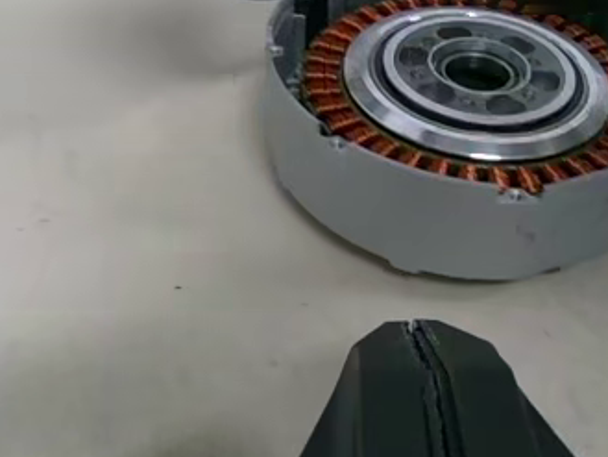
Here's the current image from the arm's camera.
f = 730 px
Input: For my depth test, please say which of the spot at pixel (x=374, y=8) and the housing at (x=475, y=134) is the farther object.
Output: spot at pixel (x=374, y=8)
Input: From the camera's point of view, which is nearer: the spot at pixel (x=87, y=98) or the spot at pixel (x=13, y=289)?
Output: spot at pixel (x=13, y=289)
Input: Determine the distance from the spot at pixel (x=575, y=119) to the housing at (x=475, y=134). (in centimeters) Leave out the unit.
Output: 2.3
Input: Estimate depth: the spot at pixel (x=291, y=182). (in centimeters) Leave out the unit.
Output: 15.6
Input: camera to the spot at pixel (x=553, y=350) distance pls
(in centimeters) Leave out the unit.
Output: 13.6
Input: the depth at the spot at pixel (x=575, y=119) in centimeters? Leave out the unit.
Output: 15.1
